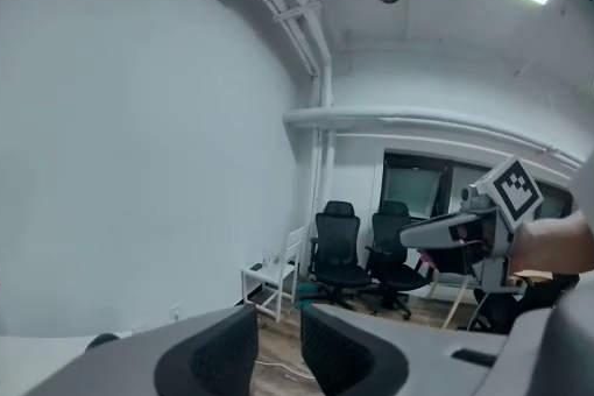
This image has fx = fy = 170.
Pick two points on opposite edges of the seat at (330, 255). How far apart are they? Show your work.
Real size ≈ 51.2 cm
Edge pixels: (312, 259), (356, 251)
Size in the image = √((356 − 312)² + (259 − 251)²) = 45 px
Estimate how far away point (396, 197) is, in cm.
229.9
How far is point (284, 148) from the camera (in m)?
2.041
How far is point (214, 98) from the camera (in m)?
1.035
